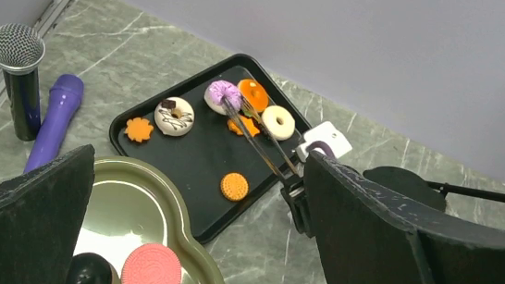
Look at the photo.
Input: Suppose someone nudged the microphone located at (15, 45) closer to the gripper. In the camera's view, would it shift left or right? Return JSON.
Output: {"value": "right"}
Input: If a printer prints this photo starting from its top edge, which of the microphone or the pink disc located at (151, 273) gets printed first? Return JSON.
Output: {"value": "the microphone"}
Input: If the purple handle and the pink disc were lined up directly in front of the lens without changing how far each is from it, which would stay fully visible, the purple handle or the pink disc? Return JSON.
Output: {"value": "the pink disc"}
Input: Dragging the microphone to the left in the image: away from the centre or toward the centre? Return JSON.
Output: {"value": "away from the centre"}
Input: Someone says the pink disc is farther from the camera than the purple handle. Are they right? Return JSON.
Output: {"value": "no"}
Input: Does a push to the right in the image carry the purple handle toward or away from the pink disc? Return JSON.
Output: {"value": "toward"}
